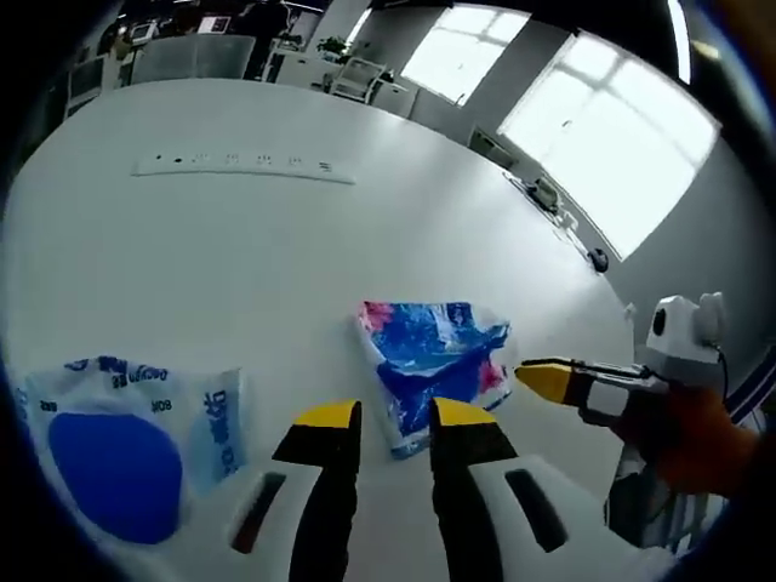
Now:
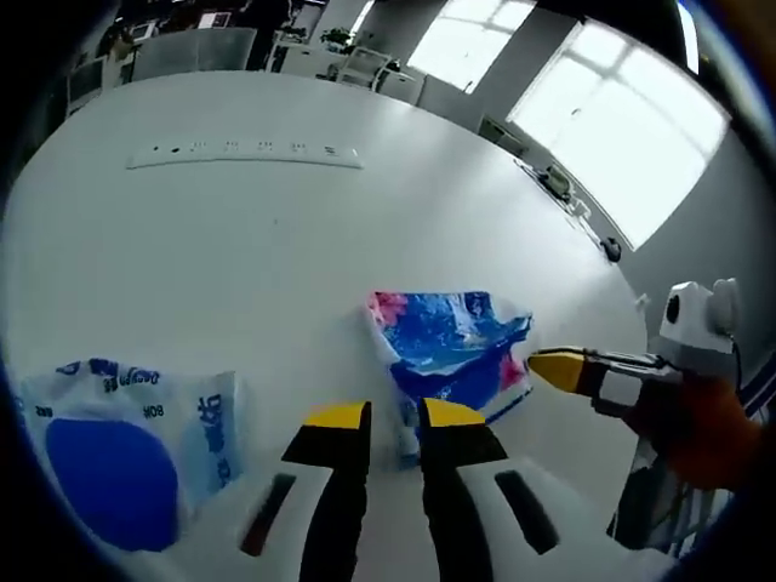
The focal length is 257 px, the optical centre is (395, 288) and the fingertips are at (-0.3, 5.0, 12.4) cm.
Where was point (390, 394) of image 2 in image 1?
[378, 393]
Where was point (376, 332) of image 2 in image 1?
[365, 339]
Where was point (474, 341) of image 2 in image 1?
[455, 347]
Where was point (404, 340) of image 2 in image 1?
[389, 344]
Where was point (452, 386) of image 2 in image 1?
[435, 387]
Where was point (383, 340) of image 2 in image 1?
[371, 345]
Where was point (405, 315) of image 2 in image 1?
[391, 323]
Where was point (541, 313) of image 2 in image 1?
[528, 324]
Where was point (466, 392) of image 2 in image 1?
[448, 394]
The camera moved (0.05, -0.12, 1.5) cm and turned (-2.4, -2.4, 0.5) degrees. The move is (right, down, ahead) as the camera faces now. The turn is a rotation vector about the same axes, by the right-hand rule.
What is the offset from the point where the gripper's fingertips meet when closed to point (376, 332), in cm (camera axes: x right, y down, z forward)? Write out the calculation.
In image 1: (365, 339)
Lens distortion: small
Without the rotation = (365, 339) rotated by (2.4, 2.4, -0.5) degrees = (376, 328)
Shift in y = 328 - 332 = -4 px, too small to triangulate
Depth ≈ 15.7 cm
Right of the camera = (x - centre x) * depth / focal length = (376 - 395) * 15.7 / 257 = -1.2 cm
Down from the camera = (y - centre y) * depth / focal length = (332 - 288) * 15.7 / 257 = 2.7 cm
Offset = (right, down, depth) - fingertips = (-1.2, 2.7, 15.7) - (-0.3, 5.0, 12.4) = (-0.9, -2.3, 3.3) cm
Between the fingers? no
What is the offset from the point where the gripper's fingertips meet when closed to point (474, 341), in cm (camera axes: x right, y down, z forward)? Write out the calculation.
In image 1: (455, 347)
Lens distortion: small
Without the rotation = (455, 347) rotated by (2.4, 2.4, -0.5) degrees = (466, 336)
Shift in x = 466 - 474 = -8 px, too small to triangulate
Depth ≈ 17.6 cm
Right of the camera ≈ 5.7 cm
Down from the camera ≈ 3.8 cm
Offset = (right, down, depth) - fingertips = (5.7, 3.8, 17.6) - (-0.3, 5.0, 12.4) = (6.0, -1.2, 5.2) cm
Between the fingers? no
